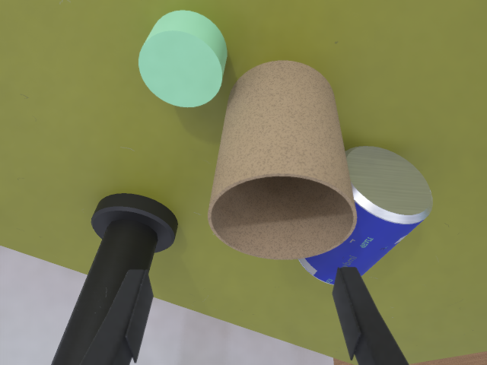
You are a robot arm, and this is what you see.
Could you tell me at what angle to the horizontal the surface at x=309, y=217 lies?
90 degrees

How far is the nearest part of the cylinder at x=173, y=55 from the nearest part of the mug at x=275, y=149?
0.5 inches

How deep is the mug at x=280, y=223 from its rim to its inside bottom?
3.9 inches

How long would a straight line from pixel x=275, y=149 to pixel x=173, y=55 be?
3.4 inches

